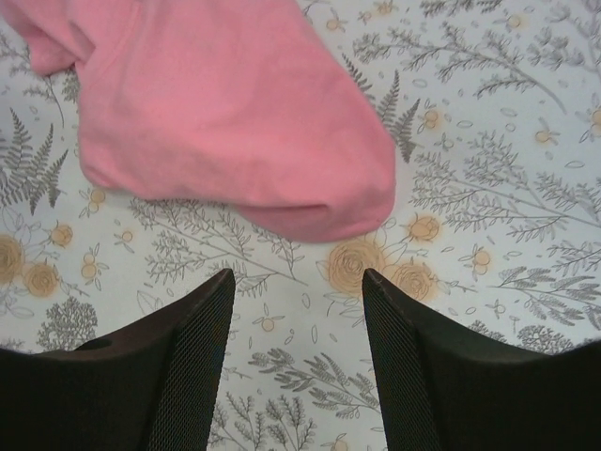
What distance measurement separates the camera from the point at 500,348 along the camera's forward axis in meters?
0.072

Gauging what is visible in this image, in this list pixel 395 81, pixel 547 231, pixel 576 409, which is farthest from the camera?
pixel 395 81

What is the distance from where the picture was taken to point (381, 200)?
0.254 metres

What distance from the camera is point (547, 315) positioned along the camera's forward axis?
0.249 metres

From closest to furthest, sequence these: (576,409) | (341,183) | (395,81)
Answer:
(576,409), (341,183), (395,81)

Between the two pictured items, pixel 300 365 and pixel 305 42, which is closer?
pixel 305 42

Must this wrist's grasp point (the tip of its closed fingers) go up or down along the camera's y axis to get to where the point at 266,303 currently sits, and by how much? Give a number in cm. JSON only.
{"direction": "down", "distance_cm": 3.6}

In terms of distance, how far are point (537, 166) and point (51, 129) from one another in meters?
0.385

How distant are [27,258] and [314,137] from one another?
0.255 metres

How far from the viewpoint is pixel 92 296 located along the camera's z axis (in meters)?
0.290

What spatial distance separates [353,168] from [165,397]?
18.9cm

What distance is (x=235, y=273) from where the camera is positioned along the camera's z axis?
0.912 ft

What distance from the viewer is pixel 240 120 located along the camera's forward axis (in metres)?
0.236

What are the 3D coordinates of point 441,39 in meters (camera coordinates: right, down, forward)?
(0.106, -0.143, 0.276)

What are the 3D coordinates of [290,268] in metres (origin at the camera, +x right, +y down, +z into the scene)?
(-0.008, 0.028, 0.274)

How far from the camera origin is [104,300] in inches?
11.37

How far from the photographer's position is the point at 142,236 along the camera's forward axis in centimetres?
29.0

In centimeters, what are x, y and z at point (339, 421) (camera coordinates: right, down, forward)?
(2.7, 13.6, 25.9)

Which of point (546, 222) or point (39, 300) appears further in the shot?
point (39, 300)

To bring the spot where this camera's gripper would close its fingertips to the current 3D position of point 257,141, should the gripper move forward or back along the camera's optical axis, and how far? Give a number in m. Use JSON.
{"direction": "forward", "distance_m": 0.087}

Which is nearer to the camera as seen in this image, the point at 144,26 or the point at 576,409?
the point at 576,409

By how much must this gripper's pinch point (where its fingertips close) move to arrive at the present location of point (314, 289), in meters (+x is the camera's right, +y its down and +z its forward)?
(0.011, 0.025, 0.121)

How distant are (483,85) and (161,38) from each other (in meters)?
0.229

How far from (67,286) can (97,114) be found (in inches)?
5.53

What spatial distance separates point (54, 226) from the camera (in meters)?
0.300

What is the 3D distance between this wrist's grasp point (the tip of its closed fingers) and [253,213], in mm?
122

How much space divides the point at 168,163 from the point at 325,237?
0.386ft
